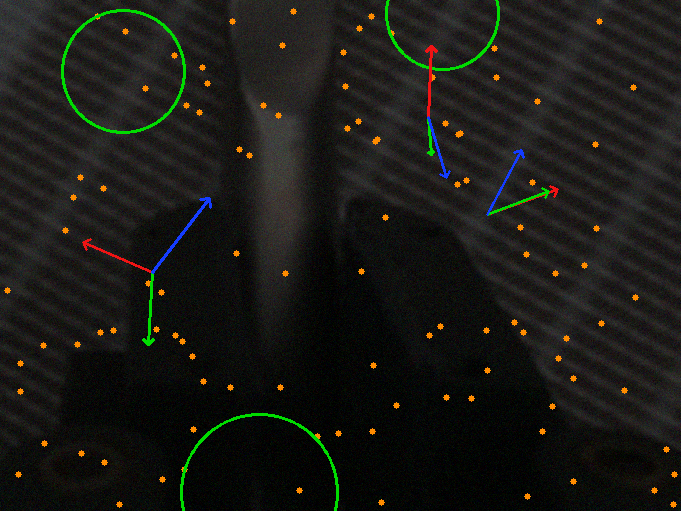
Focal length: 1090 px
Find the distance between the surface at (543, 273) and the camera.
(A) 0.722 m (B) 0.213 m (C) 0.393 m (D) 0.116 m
(D)

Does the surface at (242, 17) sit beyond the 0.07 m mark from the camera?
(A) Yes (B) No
(A)

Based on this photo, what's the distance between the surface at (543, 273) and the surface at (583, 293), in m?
0.004 m.

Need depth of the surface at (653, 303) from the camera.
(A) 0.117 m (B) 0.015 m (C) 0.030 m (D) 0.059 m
(A)

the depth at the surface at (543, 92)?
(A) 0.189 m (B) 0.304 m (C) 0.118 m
(C)

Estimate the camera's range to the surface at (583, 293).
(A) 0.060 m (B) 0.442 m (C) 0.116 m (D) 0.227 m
(C)

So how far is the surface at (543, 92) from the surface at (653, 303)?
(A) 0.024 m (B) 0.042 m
(A)

